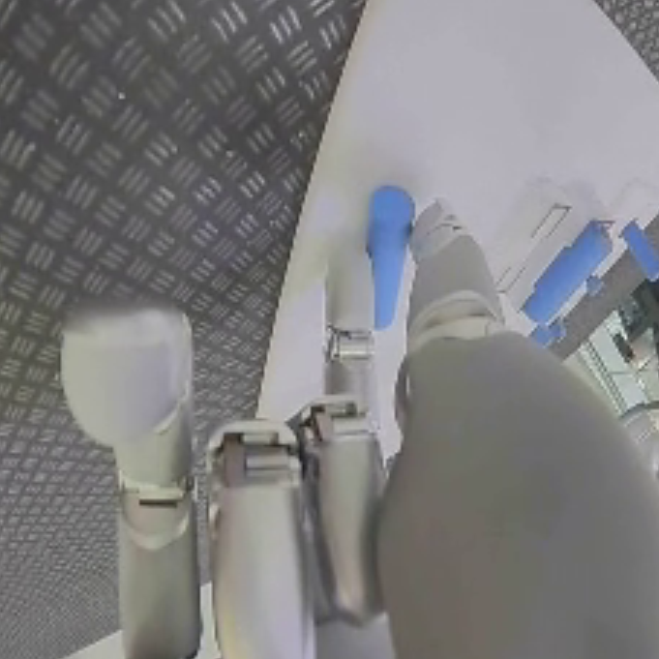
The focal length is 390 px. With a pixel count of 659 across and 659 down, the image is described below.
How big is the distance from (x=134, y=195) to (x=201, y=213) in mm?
19

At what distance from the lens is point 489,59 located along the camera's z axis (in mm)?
99

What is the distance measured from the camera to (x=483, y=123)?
117 millimetres

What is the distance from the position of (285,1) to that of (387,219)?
64 mm

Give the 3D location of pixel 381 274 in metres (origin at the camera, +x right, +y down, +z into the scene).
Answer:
(0.018, -0.015, 0.135)

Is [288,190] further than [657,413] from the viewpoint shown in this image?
No

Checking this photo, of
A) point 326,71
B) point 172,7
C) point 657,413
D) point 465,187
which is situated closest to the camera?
point 172,7

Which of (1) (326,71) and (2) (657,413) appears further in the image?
(2) (657,413)

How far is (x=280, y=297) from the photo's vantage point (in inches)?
5.67

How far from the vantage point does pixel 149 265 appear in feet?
0.345

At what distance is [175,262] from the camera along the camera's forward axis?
10.9cm

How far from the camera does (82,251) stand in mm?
91

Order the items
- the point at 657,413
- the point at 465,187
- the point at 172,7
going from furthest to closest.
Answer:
the point at 657,413
the point at 465,187
the point at 172,7

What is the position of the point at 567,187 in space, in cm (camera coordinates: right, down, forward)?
(11.8, -6.2, 17.0)

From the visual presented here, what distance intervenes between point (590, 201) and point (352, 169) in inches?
5.56

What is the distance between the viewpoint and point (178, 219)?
0.328 feet

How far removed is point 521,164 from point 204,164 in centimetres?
12.0

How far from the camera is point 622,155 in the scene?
172 mm

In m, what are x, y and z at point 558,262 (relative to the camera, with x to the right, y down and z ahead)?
(0.124, -0.032, 0.189)

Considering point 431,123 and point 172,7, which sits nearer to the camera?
point 172,7

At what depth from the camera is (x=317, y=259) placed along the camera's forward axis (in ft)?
0.433

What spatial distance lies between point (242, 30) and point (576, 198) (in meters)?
0.165

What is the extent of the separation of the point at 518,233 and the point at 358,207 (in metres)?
0.093
